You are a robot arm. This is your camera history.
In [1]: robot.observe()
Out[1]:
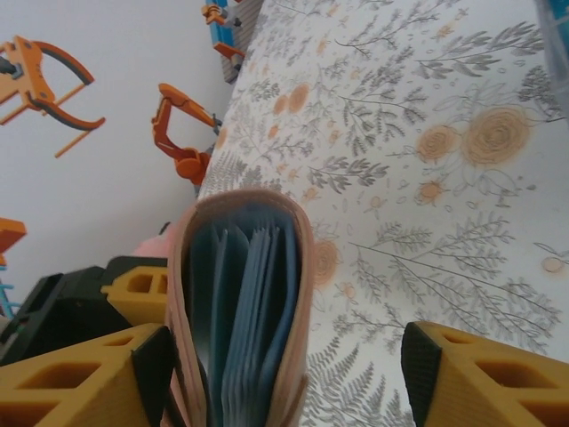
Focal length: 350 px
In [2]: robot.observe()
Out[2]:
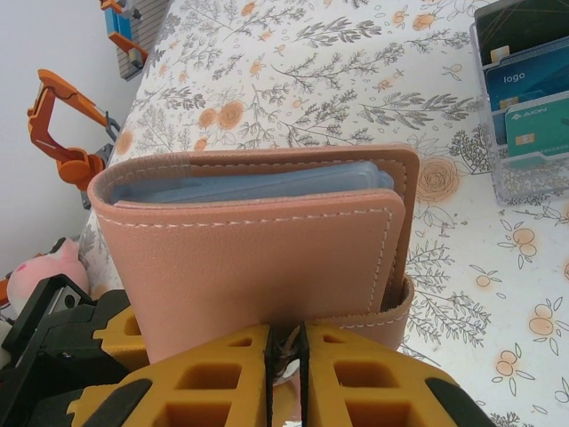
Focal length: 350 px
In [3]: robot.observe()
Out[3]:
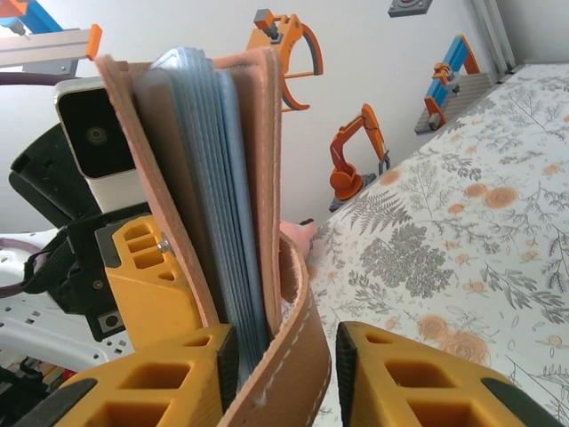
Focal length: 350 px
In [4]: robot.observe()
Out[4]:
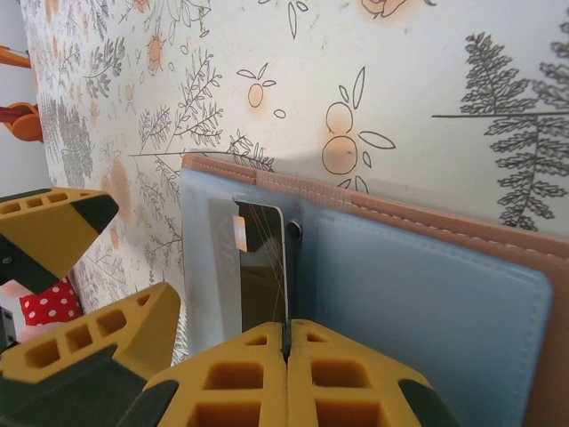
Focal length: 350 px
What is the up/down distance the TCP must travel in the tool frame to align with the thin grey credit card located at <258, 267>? 0.005 m up.
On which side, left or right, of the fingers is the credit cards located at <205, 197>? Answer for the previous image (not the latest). Left.
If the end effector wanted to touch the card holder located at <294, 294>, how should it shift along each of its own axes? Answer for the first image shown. 0.002 m right, then 0.011 m up, then 0.006 m forward.
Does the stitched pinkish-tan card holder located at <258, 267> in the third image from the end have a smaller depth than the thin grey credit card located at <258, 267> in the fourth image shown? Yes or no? Yes.
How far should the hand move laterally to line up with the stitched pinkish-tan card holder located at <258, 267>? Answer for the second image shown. 0.007 m left.
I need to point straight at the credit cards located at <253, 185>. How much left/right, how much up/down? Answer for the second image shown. 0.008 m left, then 0.042 m up.
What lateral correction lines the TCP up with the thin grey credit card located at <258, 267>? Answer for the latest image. 0.009 m left.
